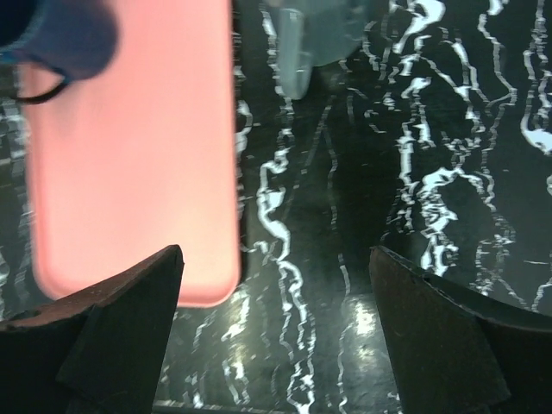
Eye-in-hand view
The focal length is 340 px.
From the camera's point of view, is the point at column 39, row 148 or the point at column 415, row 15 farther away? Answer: point at column 39, row 148
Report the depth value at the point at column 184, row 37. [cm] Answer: 30.9
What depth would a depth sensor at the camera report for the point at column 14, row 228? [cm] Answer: 36.4
